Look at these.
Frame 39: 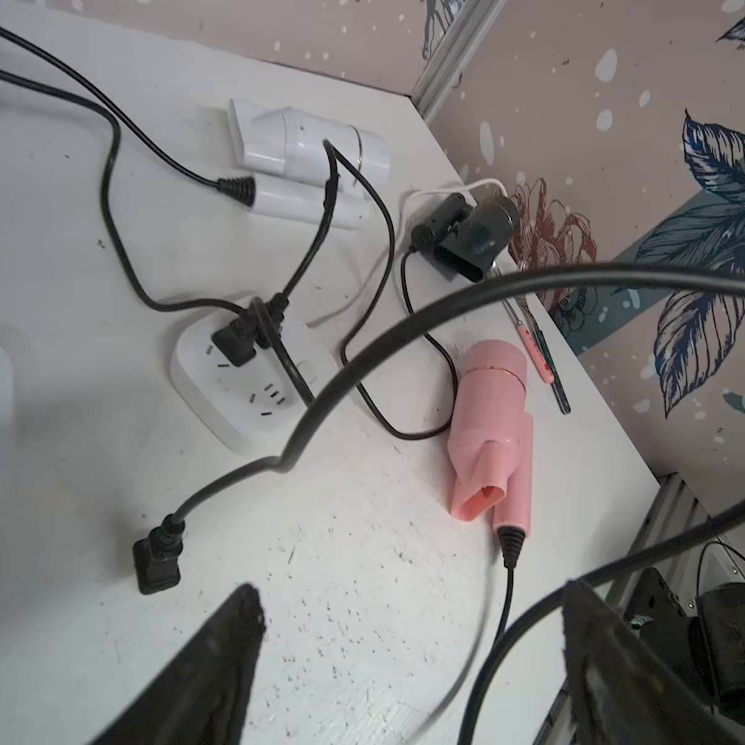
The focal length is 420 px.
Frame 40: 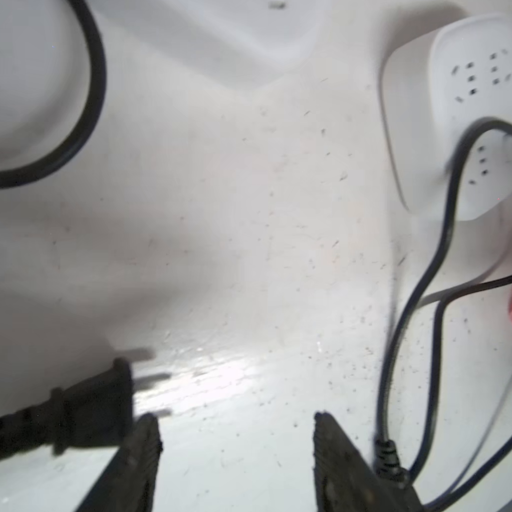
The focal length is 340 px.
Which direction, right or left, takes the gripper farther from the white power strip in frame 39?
Right

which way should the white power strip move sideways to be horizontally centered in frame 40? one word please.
Left

